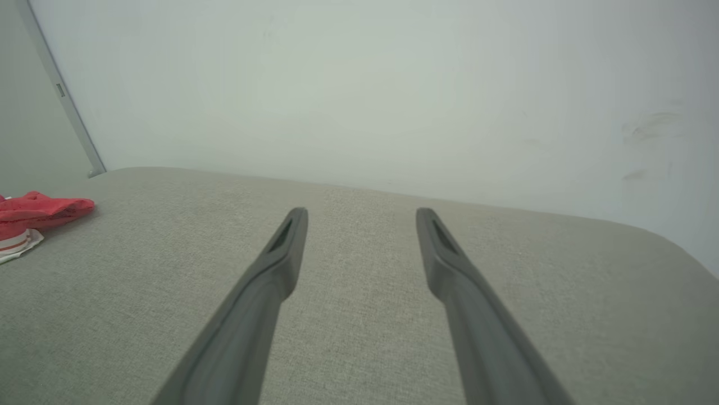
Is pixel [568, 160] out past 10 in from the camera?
Yes
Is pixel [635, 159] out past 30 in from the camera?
No
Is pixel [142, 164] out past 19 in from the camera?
Yes
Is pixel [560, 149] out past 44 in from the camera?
No
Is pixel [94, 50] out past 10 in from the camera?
Yes
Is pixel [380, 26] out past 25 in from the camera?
No
